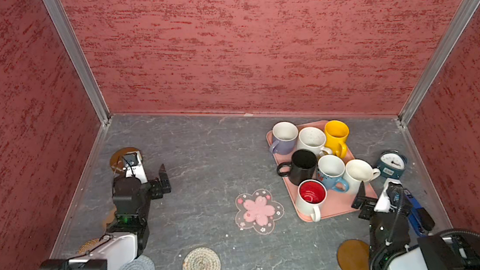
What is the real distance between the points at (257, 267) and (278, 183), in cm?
28.6
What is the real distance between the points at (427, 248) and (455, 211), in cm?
59.8
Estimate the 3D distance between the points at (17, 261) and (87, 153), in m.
0.469
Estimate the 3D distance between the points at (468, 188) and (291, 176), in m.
0.516
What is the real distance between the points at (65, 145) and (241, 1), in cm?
70.9
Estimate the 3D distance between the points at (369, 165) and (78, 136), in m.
0.979
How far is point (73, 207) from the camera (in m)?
1.043
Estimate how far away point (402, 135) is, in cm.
122.0
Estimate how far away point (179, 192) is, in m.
1.026
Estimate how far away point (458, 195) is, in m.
0.976
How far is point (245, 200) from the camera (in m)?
1.004
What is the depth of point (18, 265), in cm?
80.5
